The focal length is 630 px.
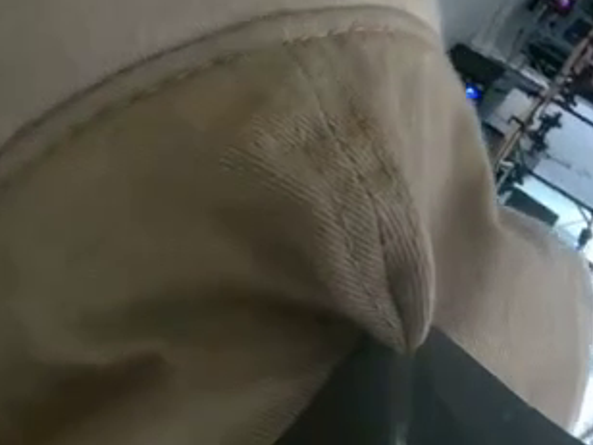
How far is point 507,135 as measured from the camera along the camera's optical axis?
17.457 feet

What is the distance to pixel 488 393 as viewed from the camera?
77mm

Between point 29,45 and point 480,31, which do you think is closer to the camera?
point 29,45

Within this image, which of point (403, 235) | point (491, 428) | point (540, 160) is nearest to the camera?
point (491, 428)

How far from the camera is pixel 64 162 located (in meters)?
0.106

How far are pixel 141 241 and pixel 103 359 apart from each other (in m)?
0.022

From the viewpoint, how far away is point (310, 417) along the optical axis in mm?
71

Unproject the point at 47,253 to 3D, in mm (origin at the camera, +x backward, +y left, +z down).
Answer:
(-109, 42, 5)

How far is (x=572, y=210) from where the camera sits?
5.116 meters

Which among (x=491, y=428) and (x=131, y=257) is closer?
(x=491, y=428)

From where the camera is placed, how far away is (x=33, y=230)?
0.358 ft

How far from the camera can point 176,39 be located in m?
0.105

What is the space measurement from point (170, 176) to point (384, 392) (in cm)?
5.0

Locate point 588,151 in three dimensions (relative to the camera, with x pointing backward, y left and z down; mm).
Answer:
(-5073, -2428, -594)

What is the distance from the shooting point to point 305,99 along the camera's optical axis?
10.1cm

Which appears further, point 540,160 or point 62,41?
point 540,160

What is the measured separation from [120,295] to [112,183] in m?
0.019

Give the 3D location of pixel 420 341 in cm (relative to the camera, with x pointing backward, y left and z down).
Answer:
(-9.4, -1.9, 1.8)

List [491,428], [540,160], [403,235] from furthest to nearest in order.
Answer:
[540,160]
[403,235]
[491,428]

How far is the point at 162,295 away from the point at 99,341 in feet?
0.046

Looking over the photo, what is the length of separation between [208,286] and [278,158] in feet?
0.084

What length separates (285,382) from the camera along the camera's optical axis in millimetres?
103
